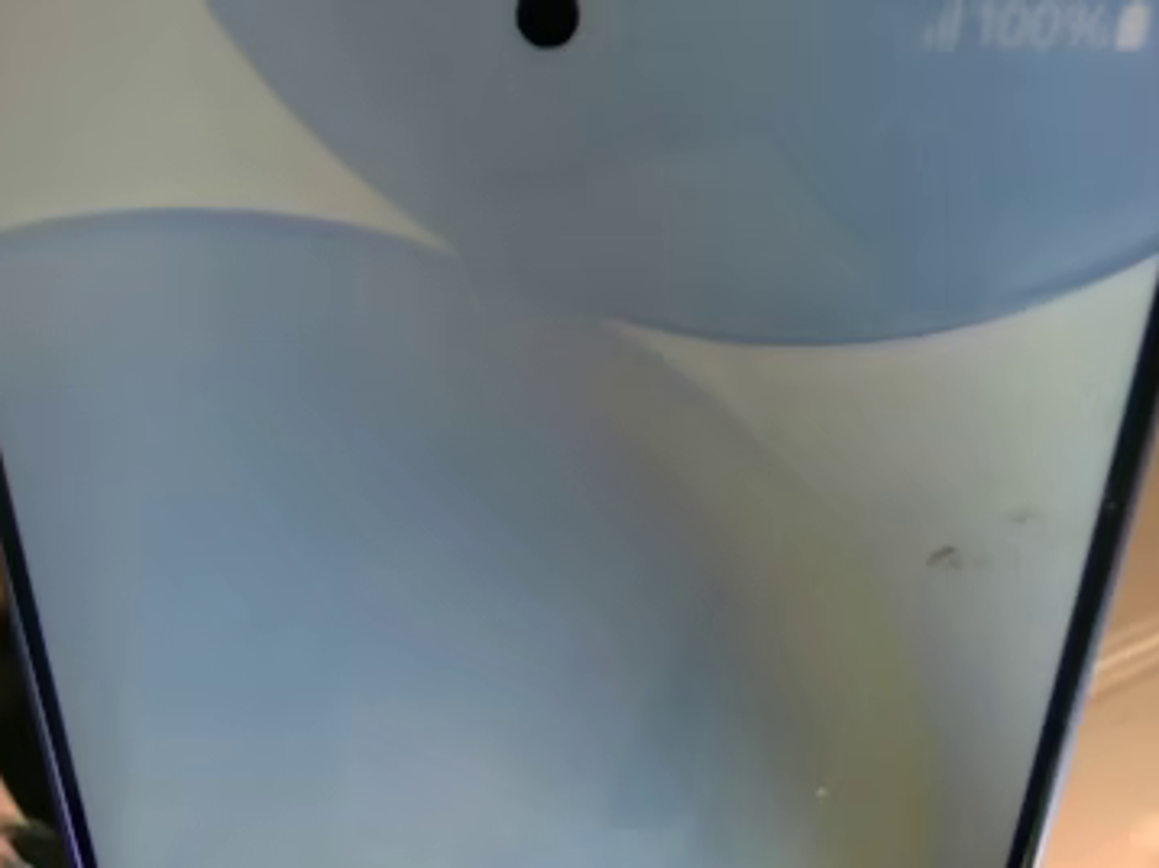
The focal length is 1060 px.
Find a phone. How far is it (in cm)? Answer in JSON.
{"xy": [564, 341], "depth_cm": 6.4}
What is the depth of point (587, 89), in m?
0.06
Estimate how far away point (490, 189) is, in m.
0.06
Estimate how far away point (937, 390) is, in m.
0.07
